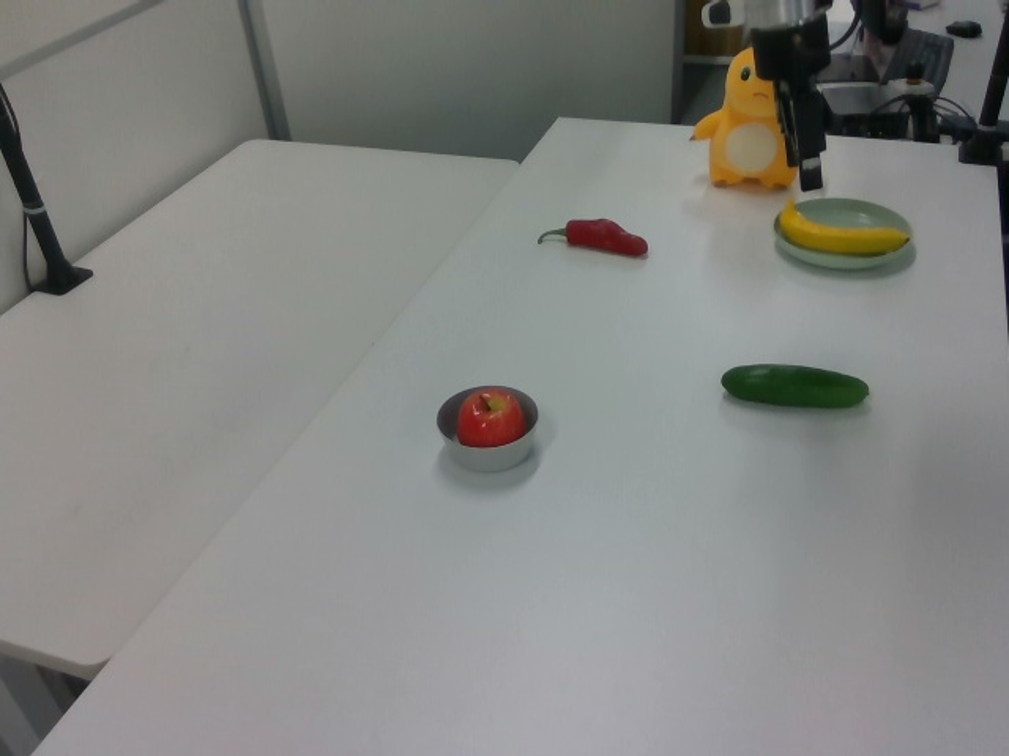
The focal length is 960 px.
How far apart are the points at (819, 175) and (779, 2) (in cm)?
17.7
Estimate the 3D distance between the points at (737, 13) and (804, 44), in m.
0.077
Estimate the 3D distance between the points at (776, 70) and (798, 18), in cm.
5.4
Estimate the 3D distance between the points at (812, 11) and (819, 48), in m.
0.040
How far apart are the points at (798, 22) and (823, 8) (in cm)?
2.6
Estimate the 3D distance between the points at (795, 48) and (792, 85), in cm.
3.7
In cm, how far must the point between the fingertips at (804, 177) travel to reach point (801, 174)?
5.4
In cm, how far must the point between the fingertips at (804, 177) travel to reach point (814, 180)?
5.6
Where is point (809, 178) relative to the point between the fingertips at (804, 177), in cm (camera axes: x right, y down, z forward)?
-1.2, 1.3, -5.6
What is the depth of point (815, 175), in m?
0.998
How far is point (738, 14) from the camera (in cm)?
97.7
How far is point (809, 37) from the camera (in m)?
0.956
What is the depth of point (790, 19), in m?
0.941
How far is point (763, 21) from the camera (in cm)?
95.2
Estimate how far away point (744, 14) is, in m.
0.971
